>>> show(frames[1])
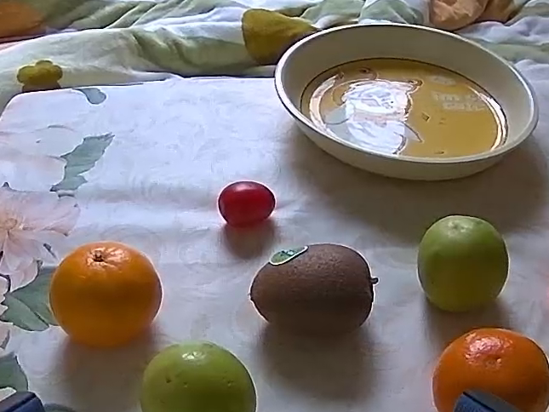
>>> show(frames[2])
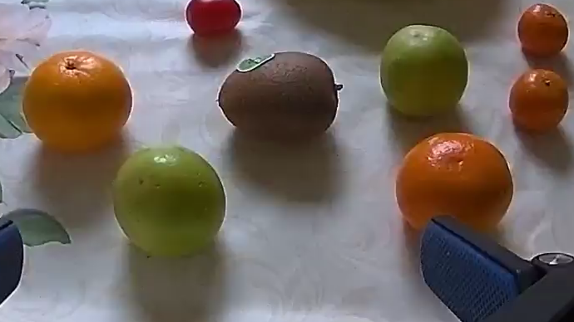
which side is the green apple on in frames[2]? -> Left
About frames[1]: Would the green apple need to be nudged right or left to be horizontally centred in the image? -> Left
